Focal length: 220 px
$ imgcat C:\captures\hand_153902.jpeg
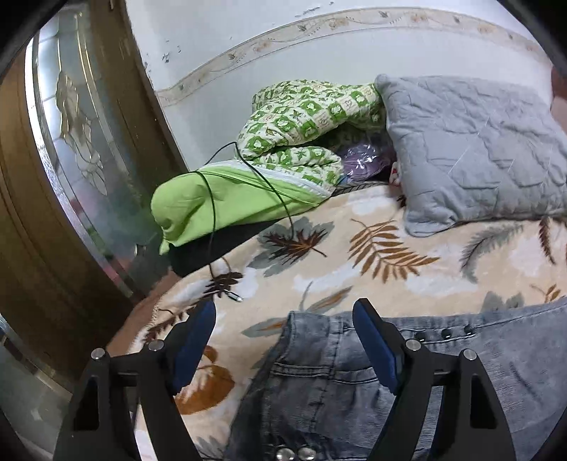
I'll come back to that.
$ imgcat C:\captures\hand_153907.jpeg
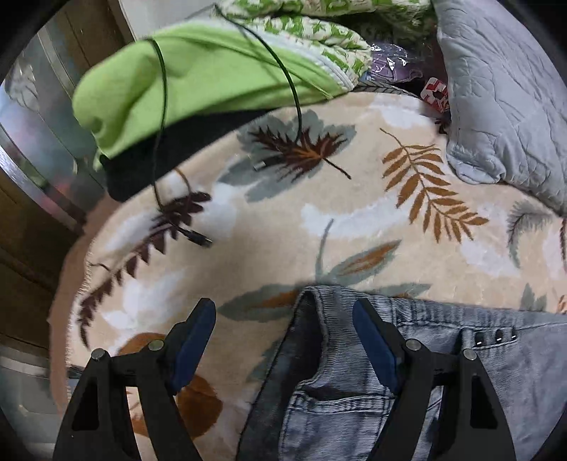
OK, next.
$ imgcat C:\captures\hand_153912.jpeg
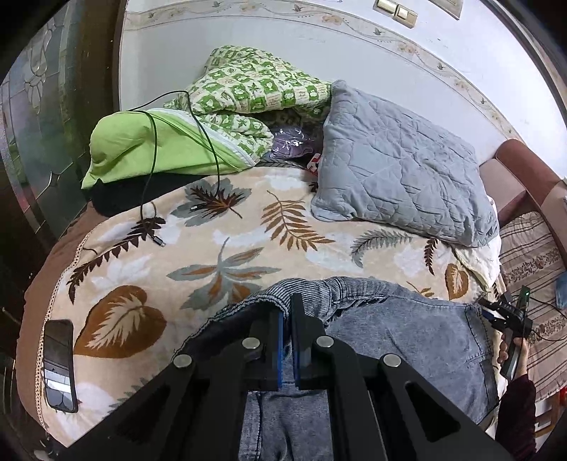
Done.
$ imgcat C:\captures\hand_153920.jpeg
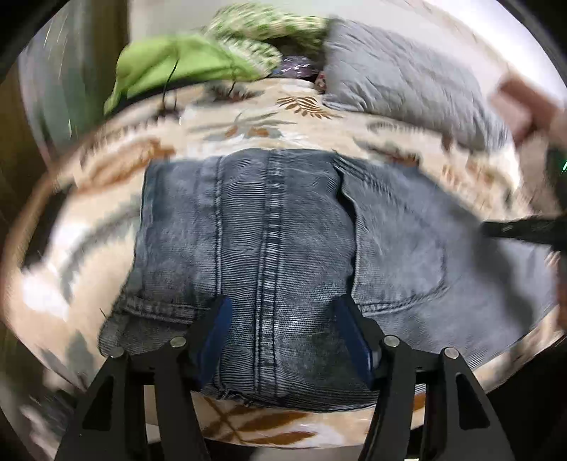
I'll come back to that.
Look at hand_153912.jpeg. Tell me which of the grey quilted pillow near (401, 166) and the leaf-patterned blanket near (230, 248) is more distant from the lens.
The grey quilted pillow is further away.
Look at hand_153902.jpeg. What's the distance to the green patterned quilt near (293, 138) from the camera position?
That's 42.4 cm.
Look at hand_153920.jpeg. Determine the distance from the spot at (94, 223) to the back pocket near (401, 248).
Just about 29.3 cm.
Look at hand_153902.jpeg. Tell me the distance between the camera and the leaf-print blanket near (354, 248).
Roughly 35.8 cm.
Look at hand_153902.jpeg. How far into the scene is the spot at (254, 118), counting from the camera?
Maybe 44.8 cm.
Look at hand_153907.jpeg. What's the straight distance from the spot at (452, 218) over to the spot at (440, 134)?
Looks like 16.3 cm.
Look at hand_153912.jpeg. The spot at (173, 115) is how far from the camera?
Depth: 32.6 cm.
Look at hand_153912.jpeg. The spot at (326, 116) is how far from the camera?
Estimated at 55.7 cm.
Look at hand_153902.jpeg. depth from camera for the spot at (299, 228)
Roughly 43.7 cm.
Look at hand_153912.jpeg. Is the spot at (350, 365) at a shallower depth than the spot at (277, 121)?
yep
